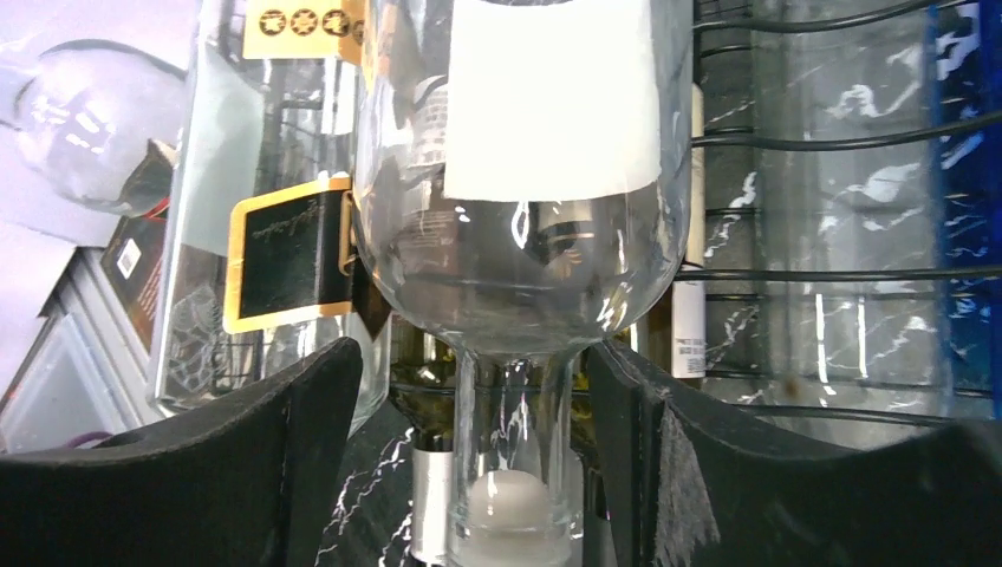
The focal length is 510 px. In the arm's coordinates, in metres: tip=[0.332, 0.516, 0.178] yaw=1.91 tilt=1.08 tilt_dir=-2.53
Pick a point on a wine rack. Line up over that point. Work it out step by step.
Wine rack: pixel (827, 145)
Where the gripper would land: (474, 349)
Error right in the picture: about 0.112 m
Error up in the picture: about 0.098 m
Picture right, in the arm's axes = (cos(yaw), sin(yaw)) = (cos(1.91), sin(1.91)) = (-0.333, 0.943)
Picture up, in the arm's axes = (-sin(yaw), cos(yaw)) = (-0.943, -0.333)
Move = error right * picture right + error up * picture up = 0.112 * (-0.333, 0.943) + 0.098 * (-0.943, -0.333) = (-0.130, 0.073) m
Target = tip + move = (0.332, 0.516) + (-0.130, 0.073) = (0.202, 0.589) m
Distance to move = sqrt((-0.130)^2 + 0.073^2) = 0.149 m
Lined up before the move (within 0.02 m)? 0.149 >= 0.02, so no
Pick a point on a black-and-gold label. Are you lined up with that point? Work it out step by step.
Black-and-gold label: pixel (284, 254)
Where the gripper would land: (474, 349)
Error right in the picture: about -0.054 m
Error up in the picture: about 0.028 m
Picture right, in the arm's axes = (cos(yaw), sin(yaw)) = (cos(1.91), sin(1.91)) = (-0.333, 0.943)
Picture up, in the arm's axes = (-sin(yaw), cos(yaw)) = (-0.943, -0.333)
Move = error right * picture right + error up * picture up = -0.054 * (-0.333, 0.943) + 0.028 * (-0.943, -0.333) = (-0.008, -0.060) m
Target = tip + move = (0.332, 0.516) + (-0.008, -0.060) = (0.324, 0.456) m
Distance to move = sqrt((-0.008)^2 + (-0.060)^2) = 0.061 m
Lined up (within 0.02 m)? 0.061 >= 0.02, so no
